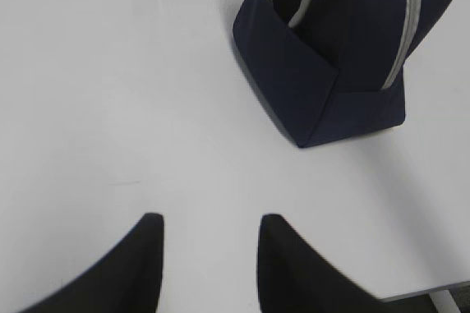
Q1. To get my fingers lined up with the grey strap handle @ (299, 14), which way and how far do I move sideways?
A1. Right: 3.5 in

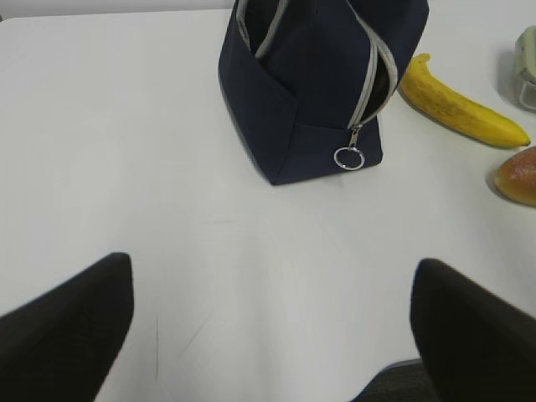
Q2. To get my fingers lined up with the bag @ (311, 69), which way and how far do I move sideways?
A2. Right: 1.1 in

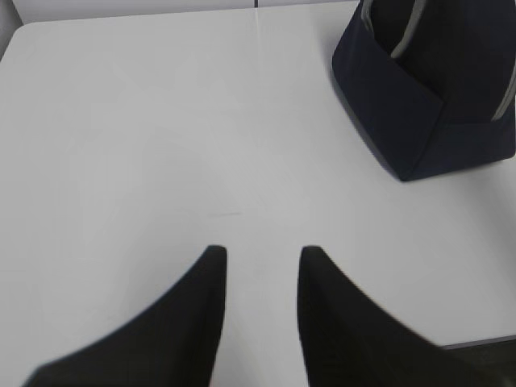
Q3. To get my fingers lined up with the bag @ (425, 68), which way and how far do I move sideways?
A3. Right: 6.0 in

